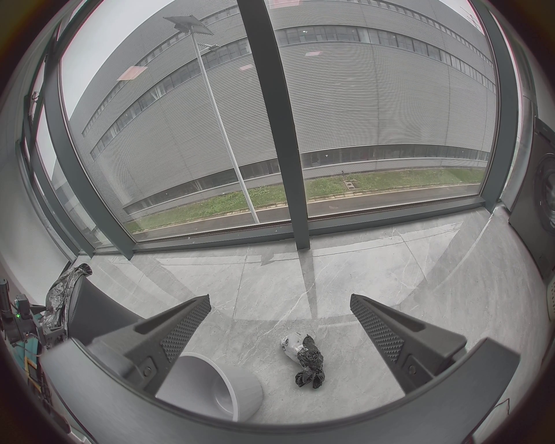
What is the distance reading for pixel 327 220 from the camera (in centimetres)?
73.8

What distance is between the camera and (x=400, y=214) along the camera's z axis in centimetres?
62.9

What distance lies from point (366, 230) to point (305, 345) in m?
0.58

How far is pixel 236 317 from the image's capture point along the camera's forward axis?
1.701 ft

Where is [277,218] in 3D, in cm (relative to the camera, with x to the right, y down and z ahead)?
(0.1, -2.3, 79.7)

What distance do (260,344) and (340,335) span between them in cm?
27.1

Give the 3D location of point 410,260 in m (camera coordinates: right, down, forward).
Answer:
(0.565, 0.160, 0.490)

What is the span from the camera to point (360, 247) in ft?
2.03

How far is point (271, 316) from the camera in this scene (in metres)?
0.50

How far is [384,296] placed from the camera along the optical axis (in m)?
0.43

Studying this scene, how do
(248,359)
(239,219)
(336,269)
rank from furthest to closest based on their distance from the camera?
1. (239,219)
2. (336,269)
3. (248,359)

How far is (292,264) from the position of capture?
652 mm

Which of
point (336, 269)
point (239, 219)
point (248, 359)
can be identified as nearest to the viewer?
point (248, 359)

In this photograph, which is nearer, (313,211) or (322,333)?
(322,333)

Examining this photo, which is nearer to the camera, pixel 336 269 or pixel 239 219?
pixel 336 269

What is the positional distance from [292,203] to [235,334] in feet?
1.78

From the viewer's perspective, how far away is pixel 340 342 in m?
0.38

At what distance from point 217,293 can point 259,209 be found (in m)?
0.46

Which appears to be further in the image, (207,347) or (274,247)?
(274,247)

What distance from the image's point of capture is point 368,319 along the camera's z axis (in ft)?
0.23

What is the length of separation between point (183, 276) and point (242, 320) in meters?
0.47

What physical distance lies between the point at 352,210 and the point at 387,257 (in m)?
0.30

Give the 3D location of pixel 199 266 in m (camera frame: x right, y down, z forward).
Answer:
(-0.444, 0.249, 0.782)
